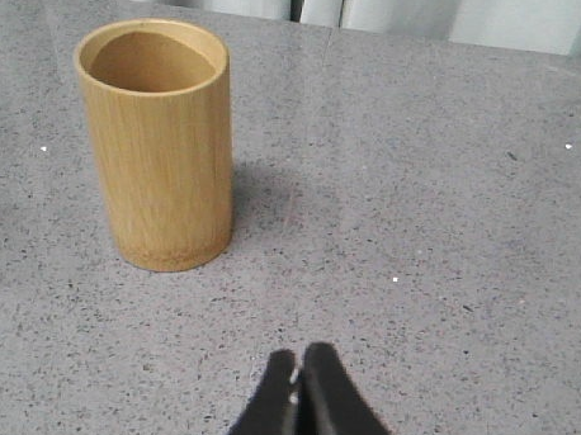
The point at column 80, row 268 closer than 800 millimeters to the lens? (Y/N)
Y
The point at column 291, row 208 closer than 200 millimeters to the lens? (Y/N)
N
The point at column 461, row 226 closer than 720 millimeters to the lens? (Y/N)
Y
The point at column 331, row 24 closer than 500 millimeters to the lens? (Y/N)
N
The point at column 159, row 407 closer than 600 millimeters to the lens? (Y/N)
Y
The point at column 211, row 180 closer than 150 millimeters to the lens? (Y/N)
N
